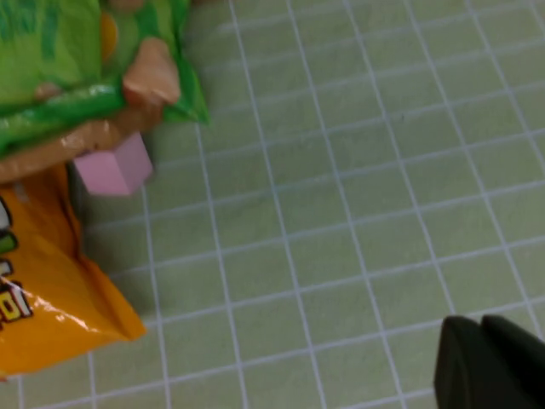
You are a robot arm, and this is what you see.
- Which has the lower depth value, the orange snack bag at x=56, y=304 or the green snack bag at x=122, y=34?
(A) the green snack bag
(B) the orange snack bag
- B
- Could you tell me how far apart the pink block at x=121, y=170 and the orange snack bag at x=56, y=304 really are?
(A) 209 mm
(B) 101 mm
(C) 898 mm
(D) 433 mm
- B
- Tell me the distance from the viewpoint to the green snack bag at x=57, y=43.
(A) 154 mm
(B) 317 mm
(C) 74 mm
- B
